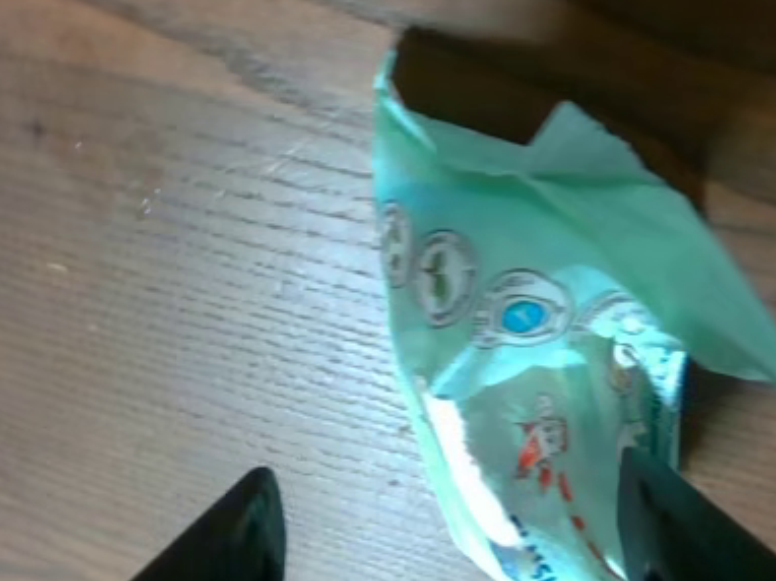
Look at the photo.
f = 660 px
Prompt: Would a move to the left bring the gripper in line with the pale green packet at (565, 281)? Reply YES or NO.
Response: NO

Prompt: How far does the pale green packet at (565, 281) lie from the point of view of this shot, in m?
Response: 0.102

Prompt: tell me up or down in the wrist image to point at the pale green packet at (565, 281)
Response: up

